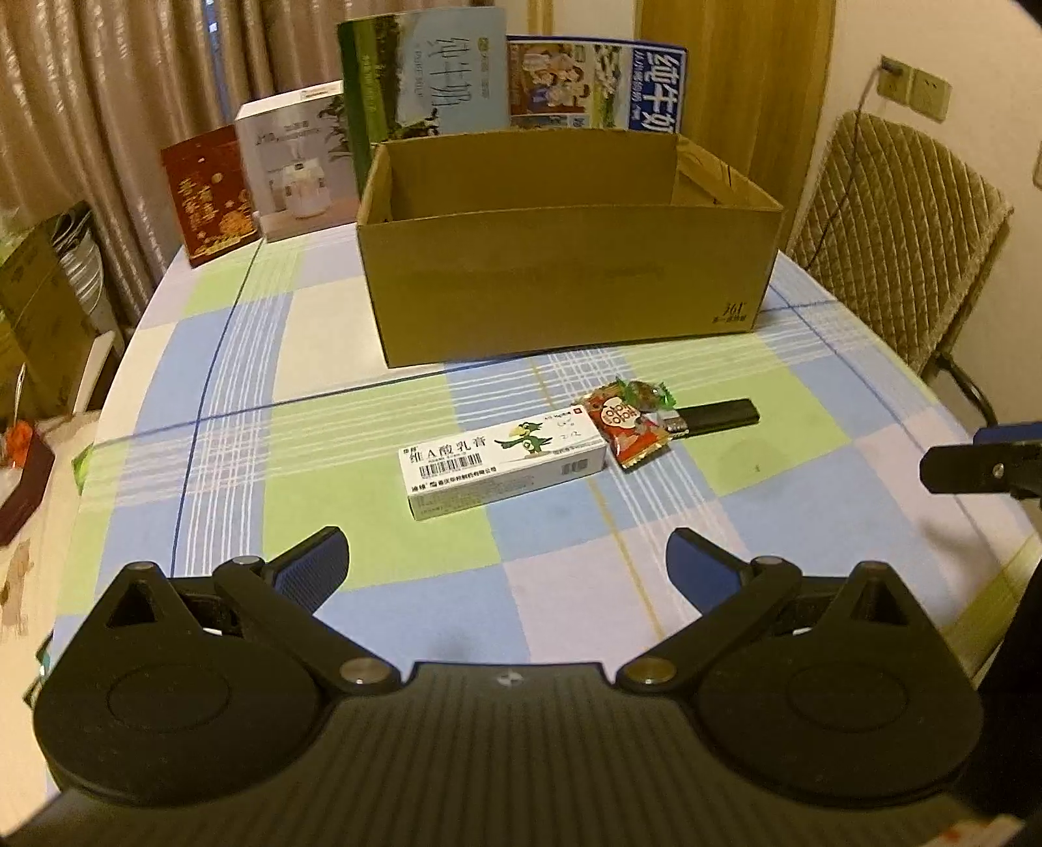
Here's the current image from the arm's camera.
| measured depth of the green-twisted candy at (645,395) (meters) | 0.35 |
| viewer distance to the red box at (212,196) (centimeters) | 49 |
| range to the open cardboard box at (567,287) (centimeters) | 35 |
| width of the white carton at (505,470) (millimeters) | 46 |
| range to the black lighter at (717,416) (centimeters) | 34 |
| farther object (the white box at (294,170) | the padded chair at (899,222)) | padded chair |
